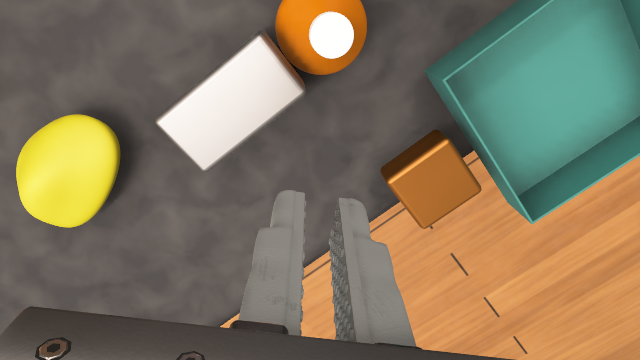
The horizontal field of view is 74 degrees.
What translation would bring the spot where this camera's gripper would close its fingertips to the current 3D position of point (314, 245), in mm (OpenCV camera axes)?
(-6, 66, 352)

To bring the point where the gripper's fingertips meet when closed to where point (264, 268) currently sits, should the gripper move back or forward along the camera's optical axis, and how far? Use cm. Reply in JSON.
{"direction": "back", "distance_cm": 5.2}

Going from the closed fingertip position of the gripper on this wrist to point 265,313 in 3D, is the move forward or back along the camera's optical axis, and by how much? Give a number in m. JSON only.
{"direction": "back", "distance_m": 0.067}

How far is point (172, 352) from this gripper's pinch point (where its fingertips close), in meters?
0.10

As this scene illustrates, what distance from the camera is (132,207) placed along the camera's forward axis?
47.3 centimetres

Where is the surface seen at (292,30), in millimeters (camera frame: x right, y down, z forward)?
(-24, -132, 373)

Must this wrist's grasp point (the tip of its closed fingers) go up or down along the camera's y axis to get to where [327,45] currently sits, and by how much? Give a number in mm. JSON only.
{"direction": "up", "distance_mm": 118}

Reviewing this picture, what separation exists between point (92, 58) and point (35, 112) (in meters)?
0.08

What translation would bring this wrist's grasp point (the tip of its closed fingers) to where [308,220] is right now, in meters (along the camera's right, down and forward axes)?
(-0.013, 0.034, 0.336)

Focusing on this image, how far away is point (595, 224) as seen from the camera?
1.52 meters

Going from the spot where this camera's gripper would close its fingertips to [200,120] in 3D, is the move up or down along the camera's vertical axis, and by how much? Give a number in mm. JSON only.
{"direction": "up", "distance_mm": 69}

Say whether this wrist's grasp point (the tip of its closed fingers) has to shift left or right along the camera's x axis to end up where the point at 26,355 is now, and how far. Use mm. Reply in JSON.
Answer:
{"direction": "left", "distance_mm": 43}

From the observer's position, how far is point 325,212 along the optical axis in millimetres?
498

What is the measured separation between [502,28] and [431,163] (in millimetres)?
143

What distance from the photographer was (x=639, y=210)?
1.52 metres

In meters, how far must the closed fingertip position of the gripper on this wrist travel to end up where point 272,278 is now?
0.06

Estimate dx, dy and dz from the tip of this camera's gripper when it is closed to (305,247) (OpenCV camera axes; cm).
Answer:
(-1.7, 6.8, 35.0)

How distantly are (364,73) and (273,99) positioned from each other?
0.11 m

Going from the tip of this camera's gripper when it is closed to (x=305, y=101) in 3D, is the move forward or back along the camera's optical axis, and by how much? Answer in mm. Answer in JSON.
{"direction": "forward", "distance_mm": 279}

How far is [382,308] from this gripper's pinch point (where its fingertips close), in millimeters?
64
